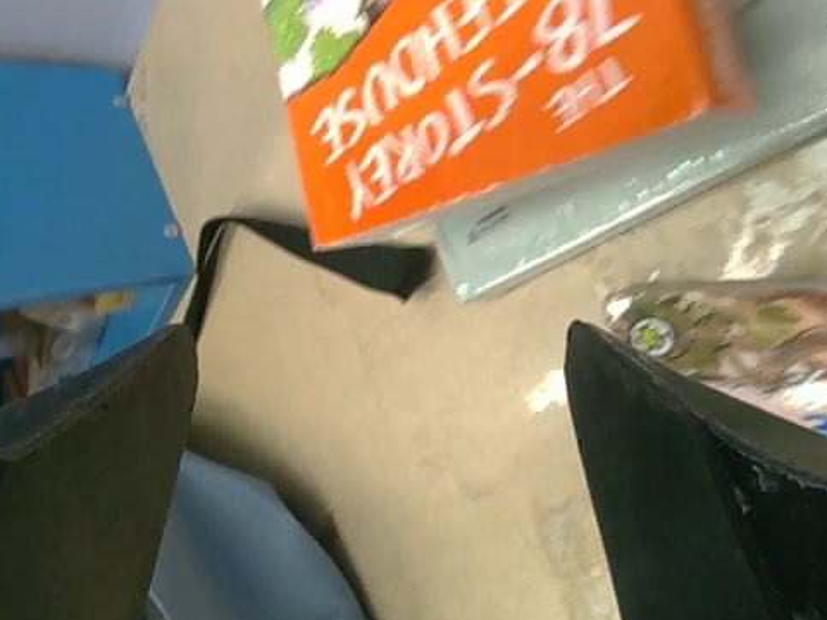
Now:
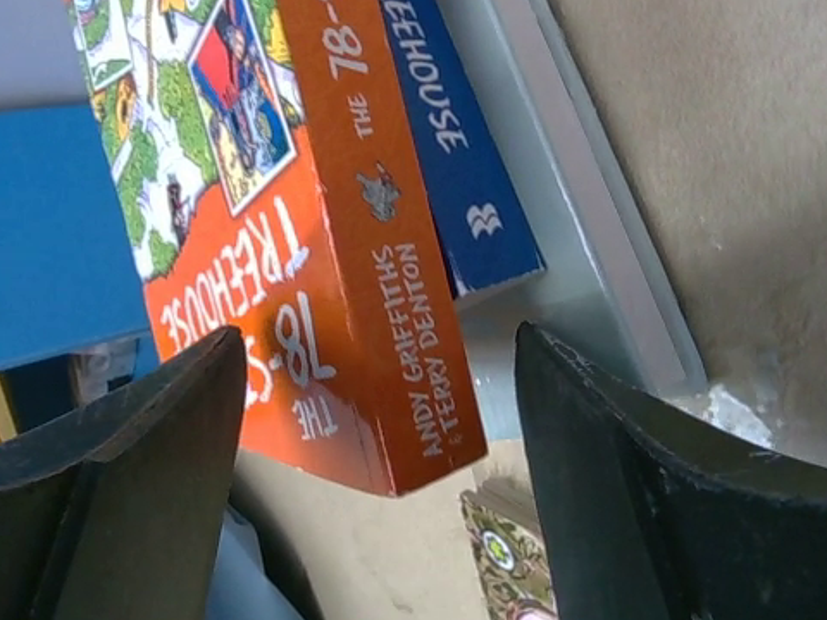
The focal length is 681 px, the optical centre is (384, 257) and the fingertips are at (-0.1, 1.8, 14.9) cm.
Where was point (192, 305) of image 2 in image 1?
[376, 84]
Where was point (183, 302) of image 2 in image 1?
[361, 88]
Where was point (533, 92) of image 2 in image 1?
out of view
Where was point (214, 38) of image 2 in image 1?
out of view
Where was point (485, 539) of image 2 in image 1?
[634, 333]
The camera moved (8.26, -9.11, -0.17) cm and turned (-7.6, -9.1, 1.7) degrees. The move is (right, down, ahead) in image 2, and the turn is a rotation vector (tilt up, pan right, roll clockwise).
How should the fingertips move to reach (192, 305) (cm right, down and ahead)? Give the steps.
Same point in image 1: (376, 84)
Lens distortion: small
Corrected for the turn = (376, 84) rotated by (7.6, 9.1, -1.7) degrees = (480, -20)
Disparity in y = -20 - 305 = -325 px
Pixels from centre = -20 - 257 = -277 px
Depth = (focal length * move down - pixels from centre * move ahead) / disparity = (681 * (-9.11) - (-277) * (-0.17)) / (-325) = (-6203.91 - 47.09) / (-325) = -6251 / (-325) = 19.2 cm
Right of the camera = (x - centre x) * depth / focal length = (192 - 384) * 19.2 / 681 = -5.4 cm
Down from the camera = (y - centre y) * depth / focal length = (305 - 257) * 19.2 / 681 = 1.4 cm
Offset = (right, down, depth) - fingertips = (-5.4, 1.4, 19.2) - (-0.1, 1.8, 14.9) = (-5.3, -0.4, 4.3) cm
If I closed now, would that point be between the fingertips? no
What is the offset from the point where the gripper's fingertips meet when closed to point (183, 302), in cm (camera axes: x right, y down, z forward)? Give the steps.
Same point in image 1: (361, 88)
Lens distortion: small
Corrected for the turn = (361, 88) rotated by (7.6, 9.1, -1.7) degrees = (464, -14)
Disparity in y = -14 - 302 = -316 px
Pixels from centre = -14 - 257 = -271 px
Depth = (focal length * move down - pixels from centre * move ahead) / disparity = (681 * (-9.11) - (-271) * (-0.17)) / (-316) = (-6203.91 - 46.07) / (-316) = -6249.98 / (-316) = 19.8 cm
Right of the camera = (x - centre x) * depth / focal length = (183 - 384) * 19.8 / 681 = -5.8 cm
Down from the camera = (y - centre y) * depth / focal length = (302 - 257) * 19.8 / 681 = 1.3 cm
Offset = (right, down, depth) - fingertips = (-5.8, 1.3, 19.8) - (-0.1, 1.8, 14.9) = (-5.7, -0.5, 4.9) cm
If I closed now, would that point be between the fingertips? no
